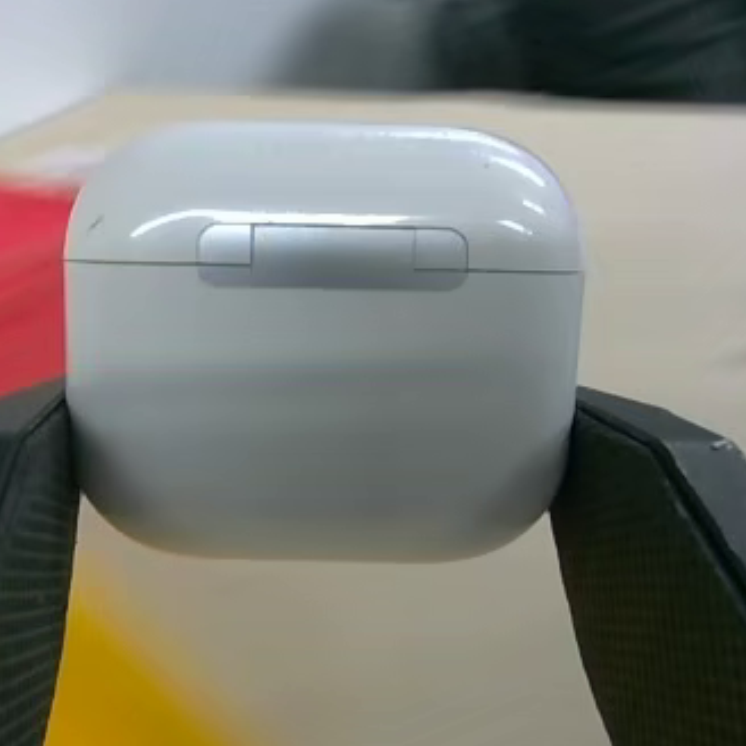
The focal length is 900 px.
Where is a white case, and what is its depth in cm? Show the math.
Location: (326, 340)
Endpoints: (67, 342), (578, 342)
Size in the image = 578 - 67 = 511 px
Real size ≈ 5.0 cm
Depth = focal length × real size / size in the image = 900 × 5.0 / 511 = 8.8 cm
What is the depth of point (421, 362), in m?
0.09
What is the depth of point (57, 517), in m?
0.09
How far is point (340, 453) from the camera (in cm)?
8.8
